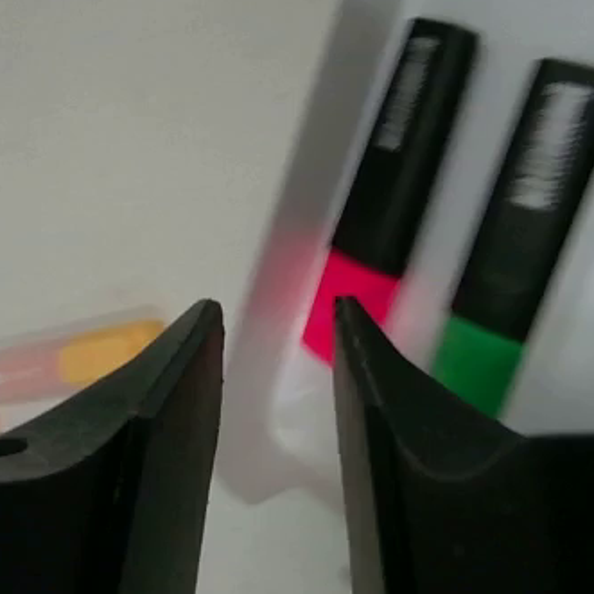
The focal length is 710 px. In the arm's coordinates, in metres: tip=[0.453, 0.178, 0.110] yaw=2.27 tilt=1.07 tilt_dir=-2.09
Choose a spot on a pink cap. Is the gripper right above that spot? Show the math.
Pink cap: at (345, 279)
Going straight down, the gripper lands at: (419, 304)
Offset right in the image ≈ -0.015 m
Offset up in the image ≈ 0.007 m
Image right, in the arm's axes = (cos(yaw), sin(yaw)) = (cos(2.27), sin(2.27)) = (-0.644, 0.765)
Image up, in the arm's axes = (-sin(yaw), cos(yaw)) = (-0.765, -0.644)
Move = offset right × image right + offset up × image up = -0.015 × (-0.644, 0.765) + 0.007 × (-0.765, -0.644) = (0.004, -0.016) m
Goal = tip + move = (0.453, 0.178) + (0.004, -0.016) = (0.457, 0.162) m
Distance to move = √(0.004² + (-0.016)²) = 0.016 m
Lined up (within 0.02 m)? 0.016 < 0.02, so yes
